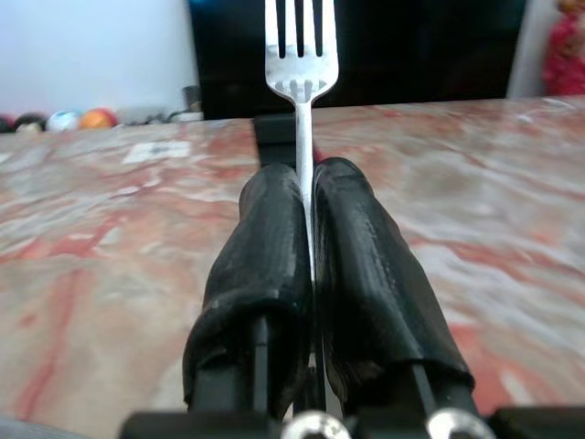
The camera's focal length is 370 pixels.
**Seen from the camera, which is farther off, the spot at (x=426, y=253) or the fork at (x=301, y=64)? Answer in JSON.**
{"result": "spot at (x=426, y=253)"}

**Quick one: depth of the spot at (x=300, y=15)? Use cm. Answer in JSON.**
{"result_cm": 11.8}

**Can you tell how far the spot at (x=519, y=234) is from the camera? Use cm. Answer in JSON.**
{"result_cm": 32.6}

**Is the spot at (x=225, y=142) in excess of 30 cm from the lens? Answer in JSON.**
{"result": true}

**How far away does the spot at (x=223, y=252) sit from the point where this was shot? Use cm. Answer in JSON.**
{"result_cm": 7.4}

